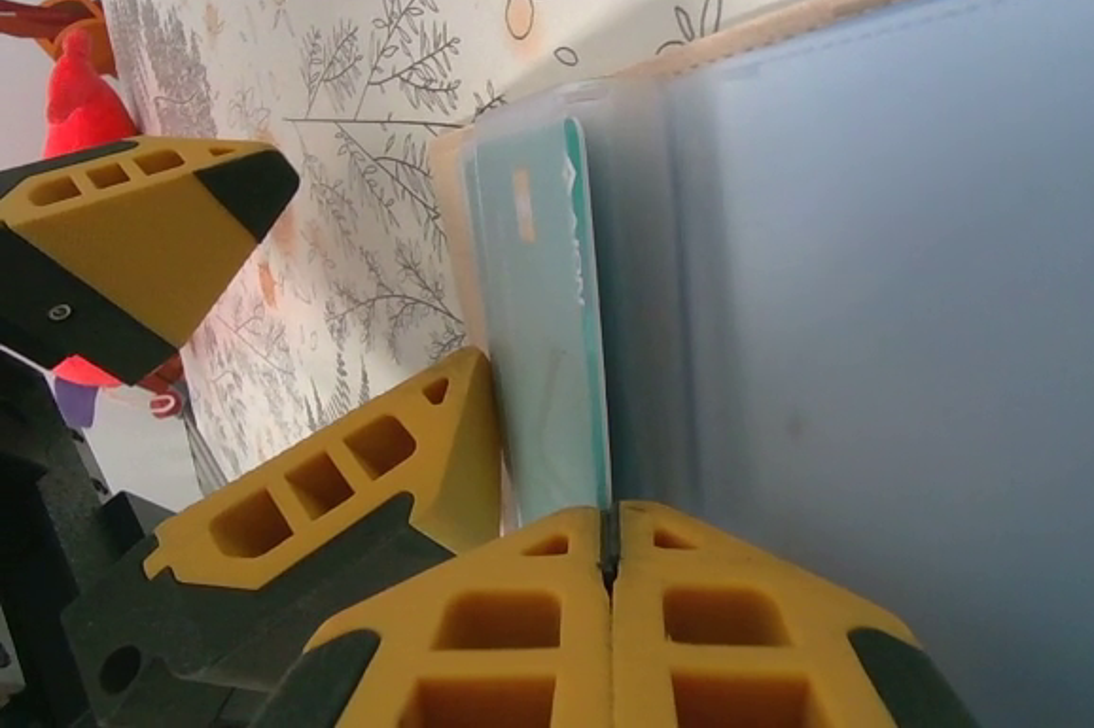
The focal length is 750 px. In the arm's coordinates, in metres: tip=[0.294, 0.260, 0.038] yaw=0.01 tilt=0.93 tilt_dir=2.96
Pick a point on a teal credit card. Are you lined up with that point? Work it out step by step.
Teal credit card: at (547, 331)
Going straight down, the gripper lands at: (733, 484)
Error right in the image ≈ -0.024 m
Error up in the image ≈ 0.020 m
Image right, in the arm's axes = (cos(yaw), sin(yaw)) = (cos(0.01), sin(0.01)) = (1.000, 0.010)
Image up, in the arm's axes = (-sin(yaw), cos(yaw)) = (-0.010, 1.000)
Move = error right · image right + error up · image up = -0.024 · (1.000, 0.010) + 0.020 · (-0.010, 1.000) = (-0.024, 0.020) m
Target = tip + move = (0.294, 0.260) + (-0.024, 0.020) = (0.270, 0.280) m
Distance to move = √((-0.024)² + 0.020²) = 0.031 m
Lined up (within 0.02 m)? 0.031 ≥ 0.02, so no
